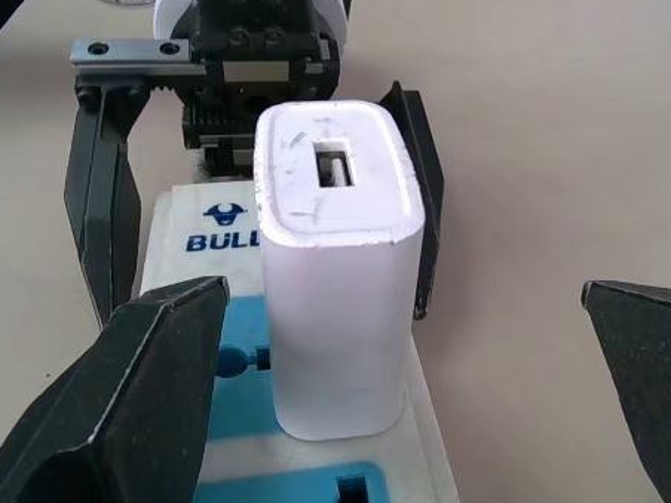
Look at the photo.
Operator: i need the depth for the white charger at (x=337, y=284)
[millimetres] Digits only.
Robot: 90
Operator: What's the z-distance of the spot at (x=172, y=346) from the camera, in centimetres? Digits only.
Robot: 7.6
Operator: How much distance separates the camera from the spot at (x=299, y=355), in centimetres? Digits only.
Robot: 9.4
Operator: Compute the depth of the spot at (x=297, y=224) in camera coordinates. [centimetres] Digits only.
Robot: 9.0
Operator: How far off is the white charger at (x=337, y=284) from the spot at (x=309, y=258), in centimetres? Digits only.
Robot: 0.6
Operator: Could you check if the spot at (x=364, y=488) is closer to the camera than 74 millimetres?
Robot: no
